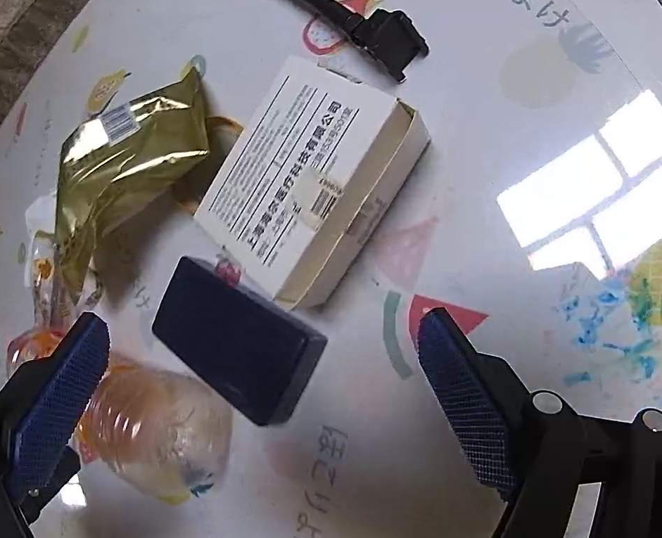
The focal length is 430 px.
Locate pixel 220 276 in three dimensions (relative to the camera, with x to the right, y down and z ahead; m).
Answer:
(-0.055, 0.004, 0.212)

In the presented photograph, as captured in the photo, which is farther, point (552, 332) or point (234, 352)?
point (234, 352)

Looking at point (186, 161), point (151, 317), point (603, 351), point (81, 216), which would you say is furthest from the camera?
point (151, 317)

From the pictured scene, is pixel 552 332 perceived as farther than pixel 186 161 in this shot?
No

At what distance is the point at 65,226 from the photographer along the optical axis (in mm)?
233

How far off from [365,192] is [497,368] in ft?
0.279

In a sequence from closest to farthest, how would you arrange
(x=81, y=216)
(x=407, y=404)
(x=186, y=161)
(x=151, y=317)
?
1. (x=407, y=404)
2. (x=186, y=161)
3. (x=81, y=216)
4. (x=151, y=317)

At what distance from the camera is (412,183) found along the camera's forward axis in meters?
0.185

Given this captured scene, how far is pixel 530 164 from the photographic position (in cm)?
16.0

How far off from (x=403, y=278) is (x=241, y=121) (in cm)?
13.1

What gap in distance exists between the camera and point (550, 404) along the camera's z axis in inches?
3.19

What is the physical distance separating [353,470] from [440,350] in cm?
10.6

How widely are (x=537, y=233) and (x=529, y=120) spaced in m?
0.047

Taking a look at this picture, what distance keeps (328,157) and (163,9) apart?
25.6 cm

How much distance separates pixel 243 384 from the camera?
19.3 centimetres

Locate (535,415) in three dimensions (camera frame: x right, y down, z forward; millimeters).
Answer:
(43, 31, 79)

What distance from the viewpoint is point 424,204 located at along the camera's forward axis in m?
0.181

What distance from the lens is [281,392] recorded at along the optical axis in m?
0.185

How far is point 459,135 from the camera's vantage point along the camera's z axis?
0.176 metres

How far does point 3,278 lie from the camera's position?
39.6cm

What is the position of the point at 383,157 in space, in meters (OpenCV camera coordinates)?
(0.020, -0.040, 0.152)

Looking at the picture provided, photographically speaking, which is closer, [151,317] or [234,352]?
[234,352]

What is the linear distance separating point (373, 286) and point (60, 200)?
0.204 meters
